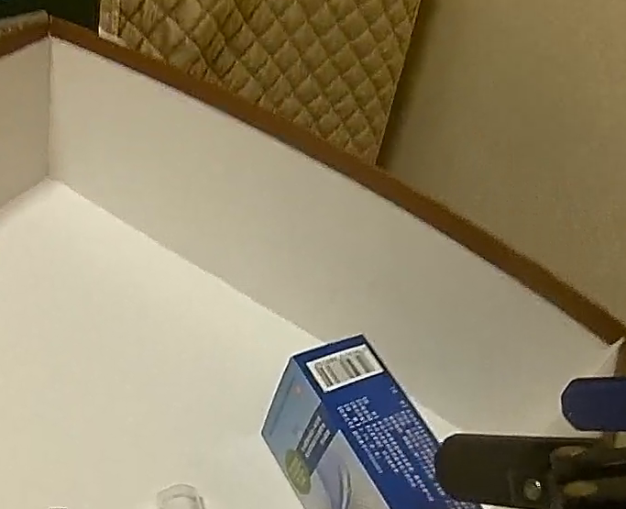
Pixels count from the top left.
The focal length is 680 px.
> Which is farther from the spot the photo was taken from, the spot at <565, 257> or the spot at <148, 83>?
spot at <565, 257>
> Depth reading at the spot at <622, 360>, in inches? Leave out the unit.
10.9
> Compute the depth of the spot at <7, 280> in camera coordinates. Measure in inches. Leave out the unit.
13.8
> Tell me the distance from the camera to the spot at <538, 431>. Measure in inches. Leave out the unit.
13.0
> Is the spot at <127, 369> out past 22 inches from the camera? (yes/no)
no
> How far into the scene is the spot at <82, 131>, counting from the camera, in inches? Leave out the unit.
15.0
